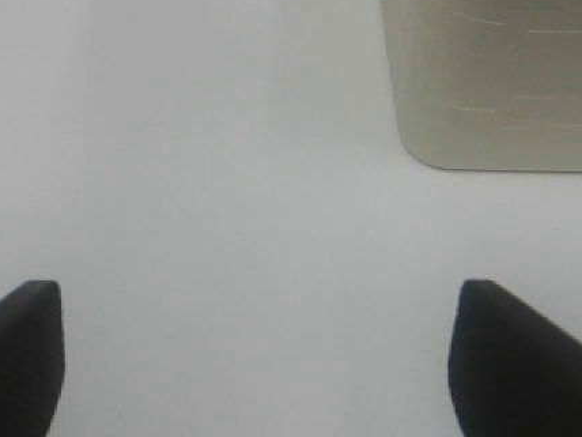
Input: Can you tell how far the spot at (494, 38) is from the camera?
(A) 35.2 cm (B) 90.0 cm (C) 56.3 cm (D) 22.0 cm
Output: (A)
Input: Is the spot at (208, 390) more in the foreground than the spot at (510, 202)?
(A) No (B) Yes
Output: (B)
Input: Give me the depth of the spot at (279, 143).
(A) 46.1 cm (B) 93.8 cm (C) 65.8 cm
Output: (A)
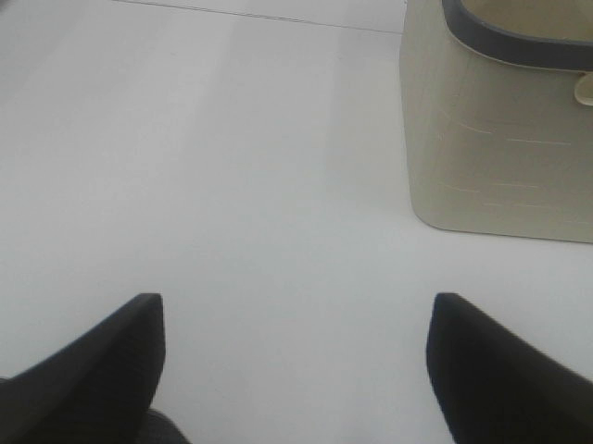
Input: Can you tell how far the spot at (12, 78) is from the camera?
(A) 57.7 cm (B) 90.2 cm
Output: (A)
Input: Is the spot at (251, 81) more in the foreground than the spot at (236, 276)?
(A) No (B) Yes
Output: (A)
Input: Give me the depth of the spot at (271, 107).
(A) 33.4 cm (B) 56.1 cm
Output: (B)
